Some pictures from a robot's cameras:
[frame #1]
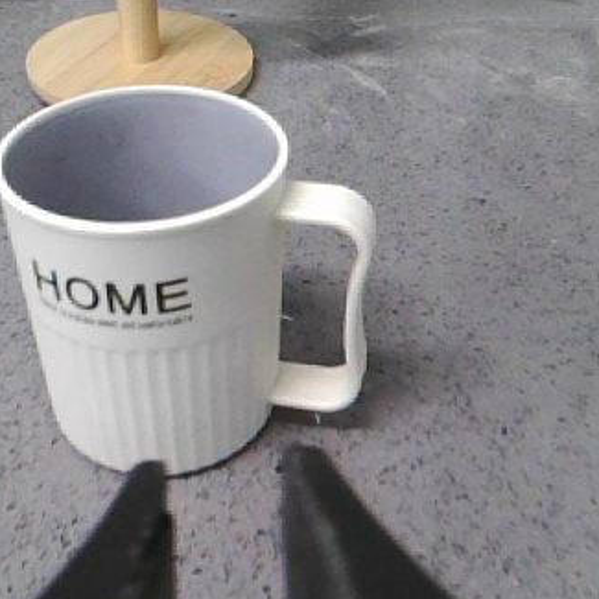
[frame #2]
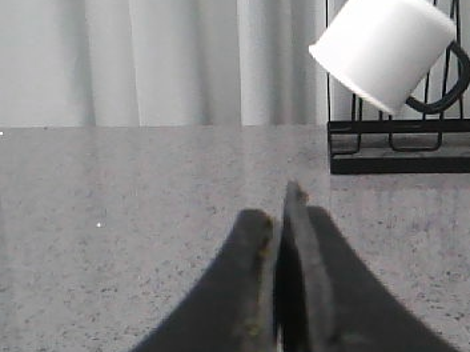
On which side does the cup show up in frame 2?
right
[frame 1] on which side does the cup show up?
left
